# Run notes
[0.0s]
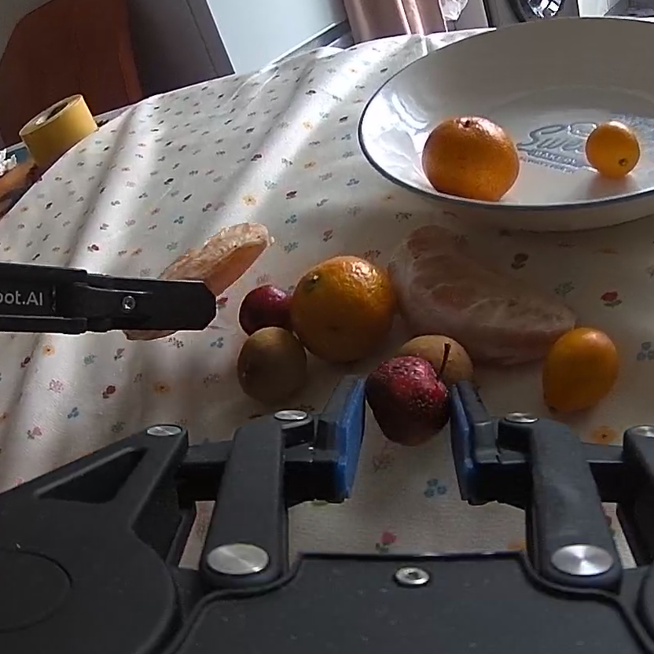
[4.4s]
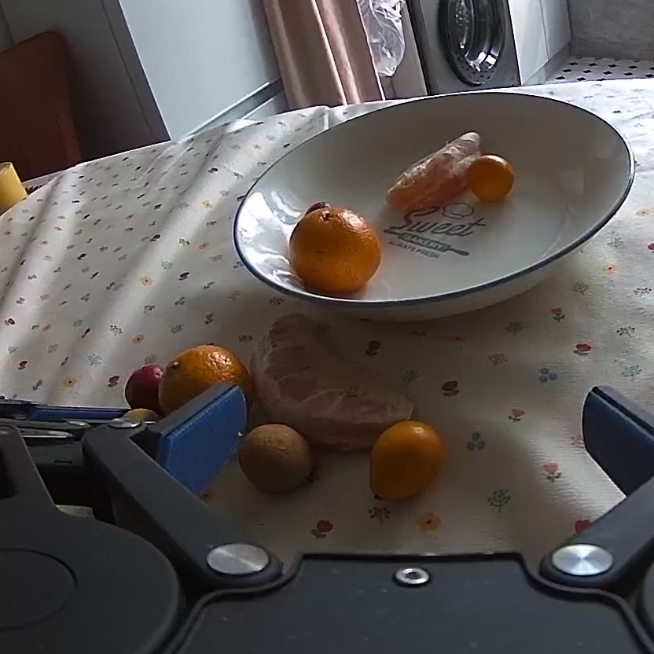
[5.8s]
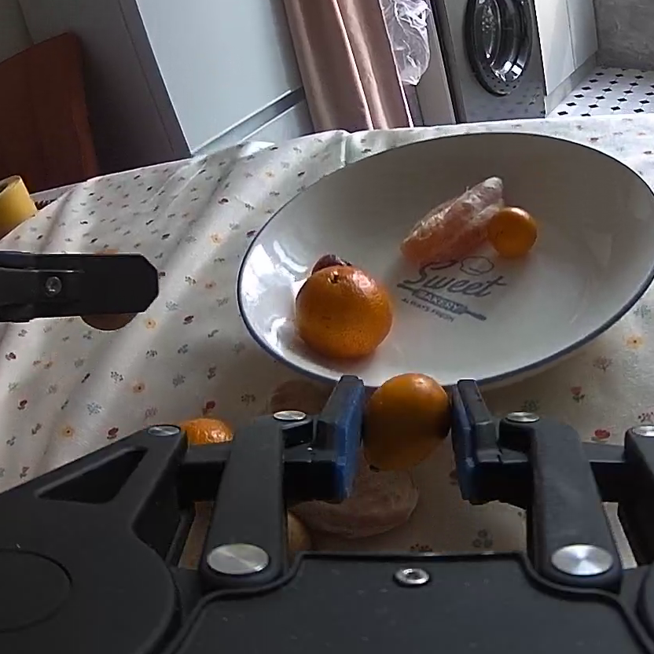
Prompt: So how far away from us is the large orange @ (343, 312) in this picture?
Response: about 24.6 cm

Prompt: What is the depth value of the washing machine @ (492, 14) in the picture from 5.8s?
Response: about 174.3 cm

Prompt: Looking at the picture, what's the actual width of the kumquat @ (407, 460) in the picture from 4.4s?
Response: about 2.4 cm

